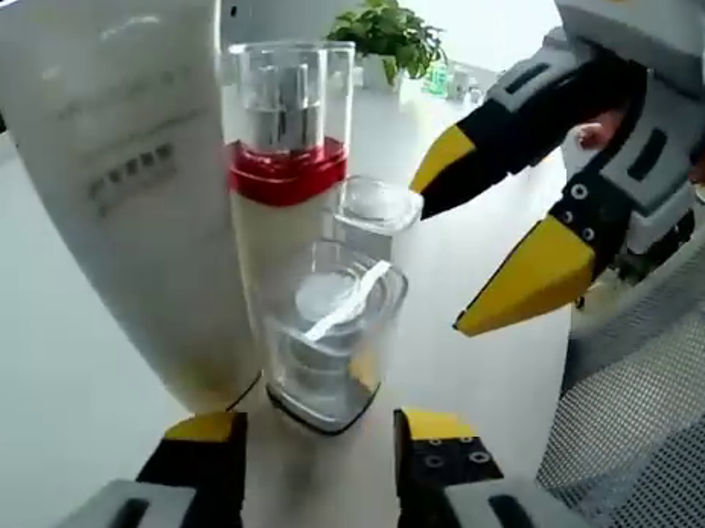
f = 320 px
Question: Which of the spot at (341, 435) and the spot at (72, 197) is at the front, depth-wise?
a. the spot at (72, 197)
b. the spot at (341, 435)
Answer: a

Question: Give me the difference in range between the spot at (319, 17) and the spot at (513, 265), the first being farther.
a. 204 centimetres
b. 422 centimetres
c. 873 centimetres
Answer: a

Question: please estimate depth for the spot at (445, 221)
a. 33 centimetres
b. 48 centimetres
c. 22 centimetres
d. 71 centimetres
Answer: a

Question: What depth does the camera see the spot at (232, 402) at?
a. 12 centimetres
b. 8 centimetres
Answer: a

Question: At what distance from the camera does the spot at (565, 379) appear?
a. 19 centimetres
b. 10 centimetres
Answer: a

Question: Could you work out the distance between the spot at (513, 265) and the spot at (341, 435)?
a. 12 centimetres
b. 8 centimetres
Answer: a

